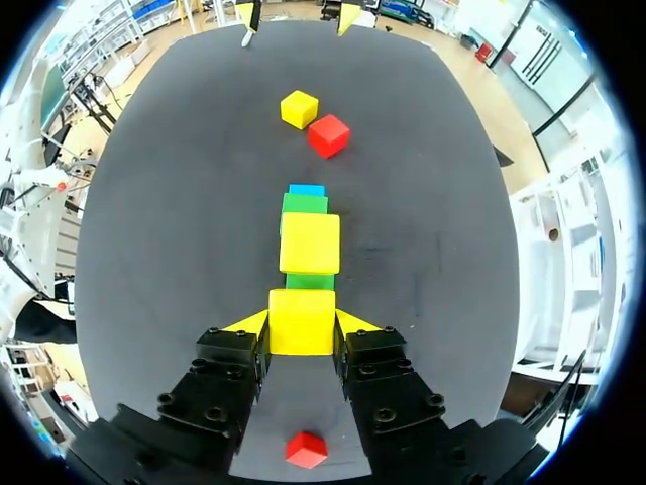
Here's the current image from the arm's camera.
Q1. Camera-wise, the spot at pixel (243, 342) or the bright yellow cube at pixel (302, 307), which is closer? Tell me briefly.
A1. I'd say the spot at pixel (243, 342).

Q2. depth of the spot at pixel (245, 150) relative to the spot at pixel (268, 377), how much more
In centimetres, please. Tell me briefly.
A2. The spot at pixel (245, 150) is farther by 5.0 cm.

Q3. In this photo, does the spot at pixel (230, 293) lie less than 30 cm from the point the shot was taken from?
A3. Yes.

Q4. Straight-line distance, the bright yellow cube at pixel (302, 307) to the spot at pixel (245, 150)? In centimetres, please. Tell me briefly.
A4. The distance is about 18.3 cm.

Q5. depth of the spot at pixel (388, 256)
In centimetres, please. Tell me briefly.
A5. It's roughly 19.5 cm from the lens.

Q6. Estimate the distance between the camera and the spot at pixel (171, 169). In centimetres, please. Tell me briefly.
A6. 20.7 cm.

